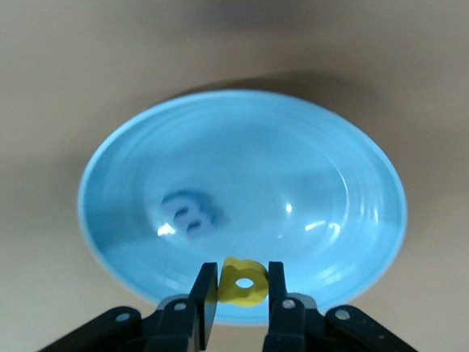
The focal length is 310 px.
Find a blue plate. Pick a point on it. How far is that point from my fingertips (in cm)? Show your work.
Where the fingertips would meet: pixel (241, 279), depth ≈ 16.4 cm
Blue plate: pixel (261, 177), depth ≈ 19.3 cm
Forward = object depth - fingertip depth = 19.3 - 16.4 = 2.9 cm
Right of the fingertips ≈ 1.1 cm
Down from the fingertips ≈ -5.2 cm
Total distance = √(forward² + right² + down²) = √(2.9² + 1.1² + (-5.2)²) = 6.1 cm
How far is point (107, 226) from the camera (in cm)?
20.1
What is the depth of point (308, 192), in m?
0.199
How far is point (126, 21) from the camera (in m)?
0.147
